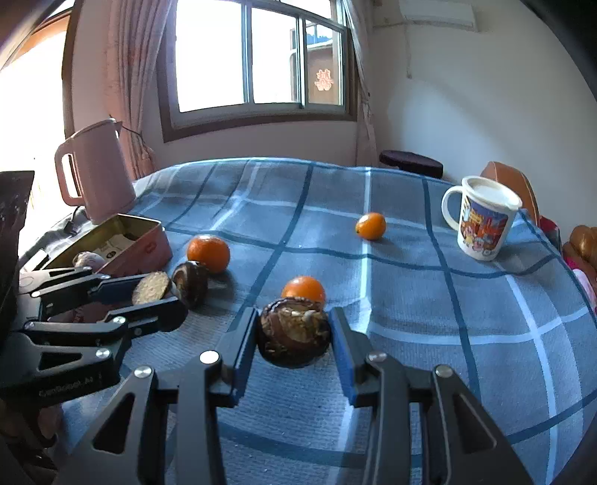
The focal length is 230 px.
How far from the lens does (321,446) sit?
0.10 meters

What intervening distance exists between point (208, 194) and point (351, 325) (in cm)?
35.1

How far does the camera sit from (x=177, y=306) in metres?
0.13

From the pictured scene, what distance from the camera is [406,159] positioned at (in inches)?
67.26

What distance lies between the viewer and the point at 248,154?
1400 millimetres

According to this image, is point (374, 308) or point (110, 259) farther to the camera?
point (110, 259)

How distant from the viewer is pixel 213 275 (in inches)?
9.23

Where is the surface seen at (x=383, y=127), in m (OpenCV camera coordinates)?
(1.024, -1.432, 2.116)

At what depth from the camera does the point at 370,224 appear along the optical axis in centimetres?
27.4

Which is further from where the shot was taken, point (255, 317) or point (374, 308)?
point (374, 308)

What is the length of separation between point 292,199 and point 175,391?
1.101 ft

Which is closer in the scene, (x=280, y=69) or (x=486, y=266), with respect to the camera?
(x=486, y=266)

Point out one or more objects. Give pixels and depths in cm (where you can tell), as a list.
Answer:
- wrinkled dark brown fruit (293, 336): 10.1 cm
- printed mug (483, 220): 20.9 cm
- pink kettle (95, 175)
- small orange (370, 226): 27.4 cm

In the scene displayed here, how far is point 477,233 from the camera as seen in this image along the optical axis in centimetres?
22.5

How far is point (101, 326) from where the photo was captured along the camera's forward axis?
83 millimetres

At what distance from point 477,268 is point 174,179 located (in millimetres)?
582

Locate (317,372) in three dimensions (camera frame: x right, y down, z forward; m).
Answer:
(0.018, 0.083, 0.145)

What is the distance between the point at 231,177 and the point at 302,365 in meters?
0.39
